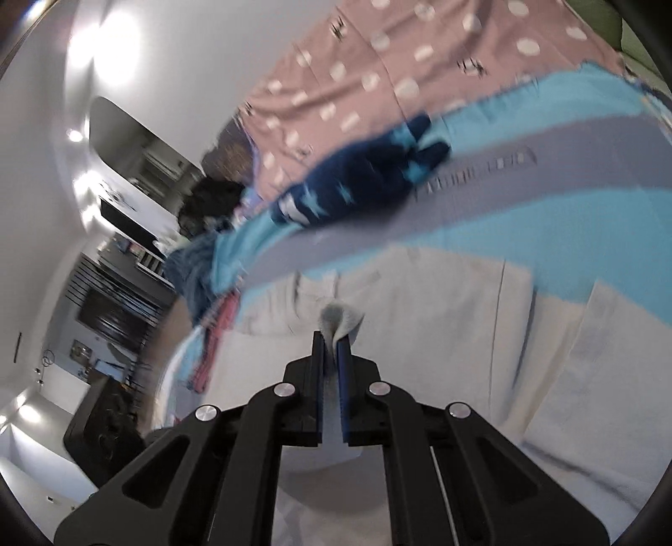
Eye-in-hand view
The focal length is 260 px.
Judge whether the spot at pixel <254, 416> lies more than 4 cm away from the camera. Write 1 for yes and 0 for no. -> 1
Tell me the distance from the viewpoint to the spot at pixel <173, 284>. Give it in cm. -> 120.1
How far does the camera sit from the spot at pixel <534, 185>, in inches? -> 7.4
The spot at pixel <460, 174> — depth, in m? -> 0.275
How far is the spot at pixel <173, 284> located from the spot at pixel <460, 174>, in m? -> 1.391
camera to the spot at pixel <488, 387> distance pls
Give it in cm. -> 13.9
